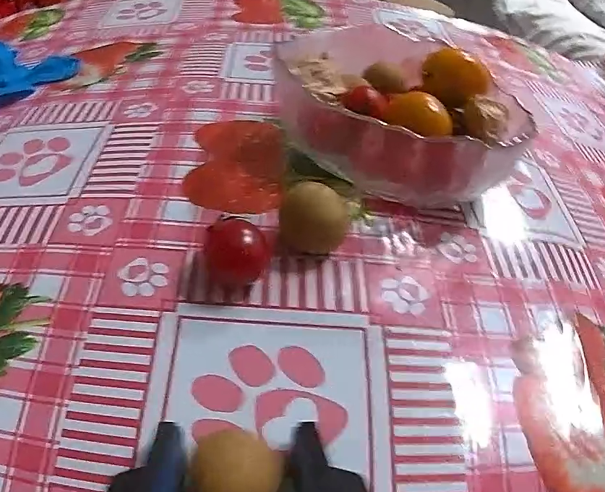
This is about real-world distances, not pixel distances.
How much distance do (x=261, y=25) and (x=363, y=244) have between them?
0.256 m

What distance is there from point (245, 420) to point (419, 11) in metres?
0.448

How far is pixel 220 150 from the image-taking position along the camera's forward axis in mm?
213

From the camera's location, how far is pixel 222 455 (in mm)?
95

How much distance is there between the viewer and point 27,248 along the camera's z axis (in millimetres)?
159

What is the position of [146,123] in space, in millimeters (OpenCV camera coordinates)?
(-82, -69, 227)

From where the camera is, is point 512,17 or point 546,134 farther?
point 512,17

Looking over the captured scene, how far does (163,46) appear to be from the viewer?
30.5 centimetres

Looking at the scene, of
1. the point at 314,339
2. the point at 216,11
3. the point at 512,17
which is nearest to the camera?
the point at 314,339

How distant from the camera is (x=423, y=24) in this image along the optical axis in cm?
39.8

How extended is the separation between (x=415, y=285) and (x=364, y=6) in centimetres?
34.7

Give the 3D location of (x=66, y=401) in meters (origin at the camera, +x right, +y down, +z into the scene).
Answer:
(-0.073, 0.047, 0.119)

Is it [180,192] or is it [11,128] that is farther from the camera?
[11,128]

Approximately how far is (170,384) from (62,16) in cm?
41.4

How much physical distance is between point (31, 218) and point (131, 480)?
0.138 meters

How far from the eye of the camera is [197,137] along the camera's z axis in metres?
0.219

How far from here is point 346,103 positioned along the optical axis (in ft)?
0.639

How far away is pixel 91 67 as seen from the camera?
0.911ft

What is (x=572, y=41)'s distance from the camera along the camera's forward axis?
3.514 ft

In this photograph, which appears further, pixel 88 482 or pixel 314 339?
pixel 314 339

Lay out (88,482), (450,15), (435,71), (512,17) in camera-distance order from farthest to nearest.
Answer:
(512,17)
(450,15)
(435,71)
(88,482)

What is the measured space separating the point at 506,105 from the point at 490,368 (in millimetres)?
131

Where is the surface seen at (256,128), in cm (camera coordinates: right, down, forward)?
(-2.2, -6.2, 23.0)
